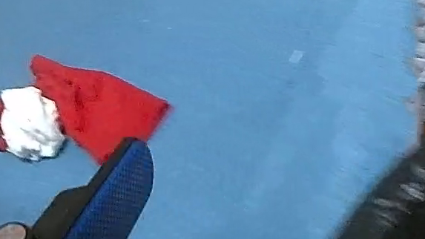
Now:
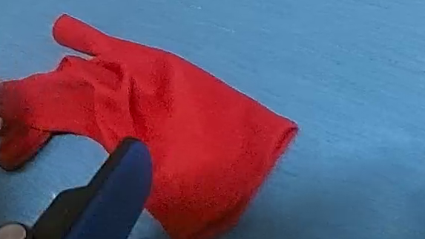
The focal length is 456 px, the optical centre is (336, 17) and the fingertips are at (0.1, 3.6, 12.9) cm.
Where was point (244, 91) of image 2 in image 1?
[145, 89]
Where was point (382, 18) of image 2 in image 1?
[230, 39]
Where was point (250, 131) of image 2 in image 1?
[144, 112]
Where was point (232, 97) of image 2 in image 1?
[138, 94]
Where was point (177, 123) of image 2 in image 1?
[104, 115]
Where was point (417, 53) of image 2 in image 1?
[247, 57]
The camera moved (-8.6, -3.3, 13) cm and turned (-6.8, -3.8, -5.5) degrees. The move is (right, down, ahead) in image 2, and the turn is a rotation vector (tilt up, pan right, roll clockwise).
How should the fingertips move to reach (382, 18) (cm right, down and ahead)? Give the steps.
In image 1: (230, 39)
Lens distortion: small
Without the rotation = (230, 39) rotated by (6.8, 3.8, 5.5) degrees = (262, -24)
Shift in x = 262 - 382 = -120 px
Pixels from centre = 262 - 336 = -74 px
Depth = (focal length * move right - pixels from centre * move ahead) / shift = (456 * (-8.6) - (-74) * 13) / (-120) = (-3921.6 - (-962)) / (-120) = -2959.6 / (-120) = 24.7 cm
Right of the camera = (x - centre x) * depth / focal length = (382 - 336) * 24.7 / 456 = 2.5 cm
Down from the camera = (y - centre y) * depth / focal length = (18 - 17) * 24.7 / 456 = 0.1 cm
From the fingertips = (right, down, depth) - fingertips = (2.5, 0.1, 24.7) - (0.1, 3.6, 12.9) = (2.4, -3.5, 11.8) cm
Would closing now pinch that exact spot? no
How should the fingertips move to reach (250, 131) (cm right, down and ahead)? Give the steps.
In image 1: (144, 112)
Lens distortion: noticeable, but triangulation still works here
Without the rotation = (144, 112) rotated by (6.8, 3.8, 5.5) degrees = (176, 38)
Shift in y = 38 - 131 = -93 px
Pixels from centre = 38 - 17 = 21 px
Depth = (focal length * move down - pixels from centre * move ahead) / shift = (456 * (-3.3) - 21 * 13) / (-93) = (-1504.8 - 273) / (-93) = -1777.8 / (-93) = 19.1 cm
Right of the camera ≈ -3.7 cm
Down from the camera ≈ 4.9 cm
From the fingertips = (right, down, depth) - fingertips = (-3.7, 4.9, 19.1) - (0.1, 3.6, 12.9) = (-3.8, 1.3, 6.2) cm
Would closing now pinch that exact spot? no
